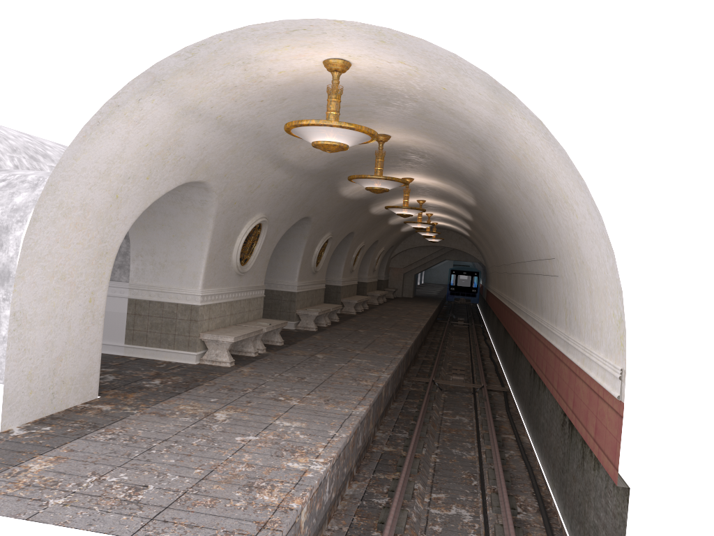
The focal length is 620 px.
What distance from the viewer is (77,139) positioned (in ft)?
19.2

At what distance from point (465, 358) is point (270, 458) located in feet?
53.6

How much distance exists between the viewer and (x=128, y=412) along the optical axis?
701 centimetres

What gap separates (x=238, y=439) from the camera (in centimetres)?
635

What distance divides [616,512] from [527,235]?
5.64 metres

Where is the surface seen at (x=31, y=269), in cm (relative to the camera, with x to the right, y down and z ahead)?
(-322, 2, 612)

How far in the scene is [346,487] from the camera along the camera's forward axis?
796cm

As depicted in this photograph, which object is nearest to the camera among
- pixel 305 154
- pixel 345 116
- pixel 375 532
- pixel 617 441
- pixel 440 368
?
pixel 617 441

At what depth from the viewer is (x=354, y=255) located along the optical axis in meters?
23.0

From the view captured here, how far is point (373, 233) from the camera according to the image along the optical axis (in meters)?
24.1

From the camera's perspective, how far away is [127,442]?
594cm

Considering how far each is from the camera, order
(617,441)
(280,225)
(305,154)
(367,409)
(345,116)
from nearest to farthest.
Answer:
1. (617,441)
2. (367,409)
3. (345,116)
4. (305,154)
5. (280,225)

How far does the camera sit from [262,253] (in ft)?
42.2

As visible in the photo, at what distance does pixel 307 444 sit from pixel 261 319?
7033 millimetres

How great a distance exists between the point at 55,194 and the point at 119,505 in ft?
10.3

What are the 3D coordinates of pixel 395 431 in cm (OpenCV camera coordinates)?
(67, 288, 1091)

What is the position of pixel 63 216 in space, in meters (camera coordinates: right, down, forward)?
(-3.00, -0.53, 6.33)

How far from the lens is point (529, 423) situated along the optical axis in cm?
1160

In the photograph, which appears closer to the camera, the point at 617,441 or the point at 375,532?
the point at 617,441

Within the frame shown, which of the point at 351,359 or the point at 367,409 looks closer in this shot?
the point at 367,409

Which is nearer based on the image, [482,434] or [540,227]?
[540,227]

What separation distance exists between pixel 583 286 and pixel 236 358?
6.56 meters

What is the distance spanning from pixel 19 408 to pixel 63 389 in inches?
26.9
